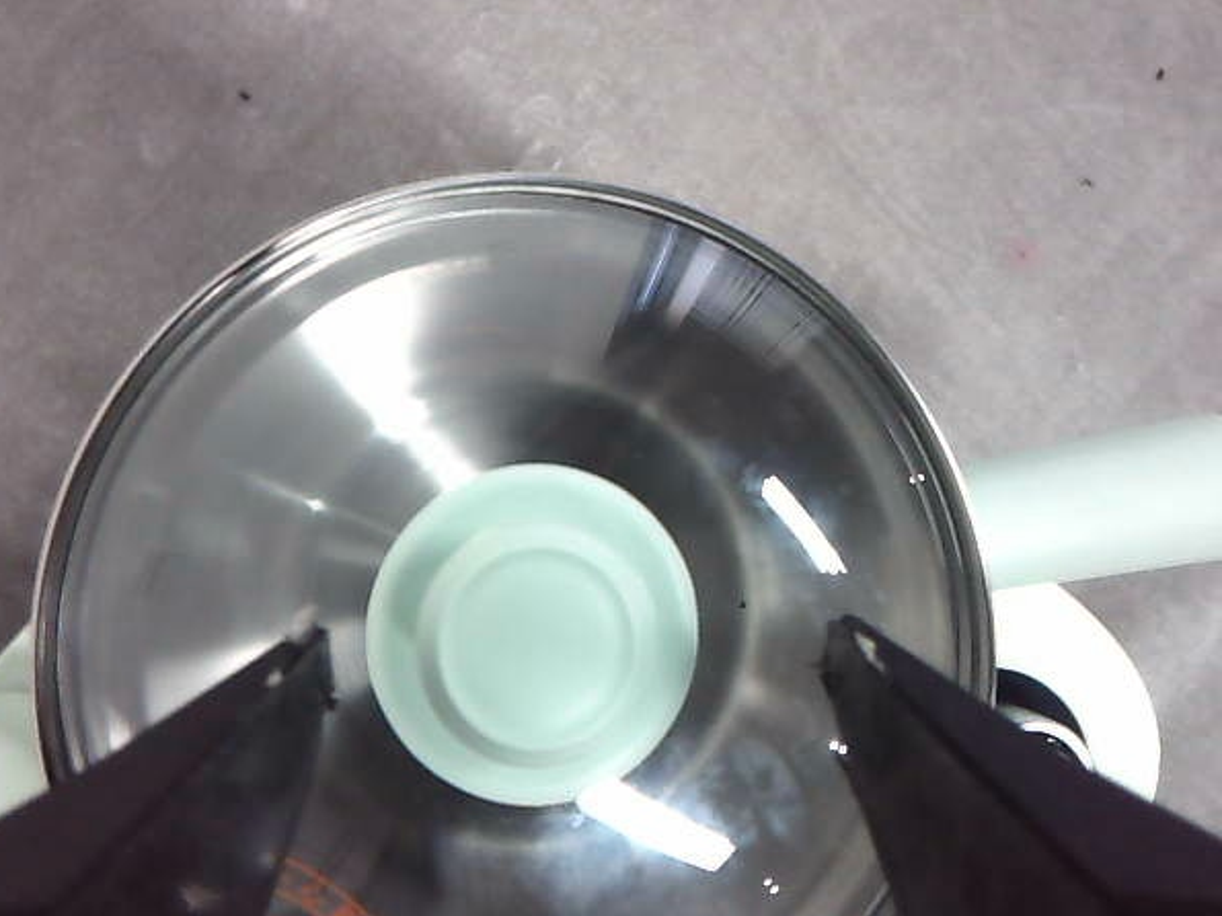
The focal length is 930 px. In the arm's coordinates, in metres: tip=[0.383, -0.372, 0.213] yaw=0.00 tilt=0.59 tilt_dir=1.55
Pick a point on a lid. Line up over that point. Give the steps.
Lid: pixel (526, 633)
Where the gripper would land: (587, 650)
Gap right in the image: about -0.008 m
Gap up in the image: about 0.002 m
Image right, in the arm's axes = (cos(yaw), sin(yaw)) = (cos(0.00), sin(0.00)) = (1.000, 0.000)
Image up, in the arm's axes = (-sin(yaw), cos(yaw)) = (0.000, 1.000)
Move = gap right * image right + gap up * image up = -0.008 * (1.000, 0.000) + 0.002 * (0.000, 1.000) = (-0.008, 0.002) m
Target = tip + move = (0.383, -0.372) + (-0.008, 0.002) = (0.375, -0.370) m
Length of the move = sqrt((-0.008)^2 + 0.002^2) = 0.008 m
Already lined up (within 0.02 m)? 0.008 < 0.02, so yes
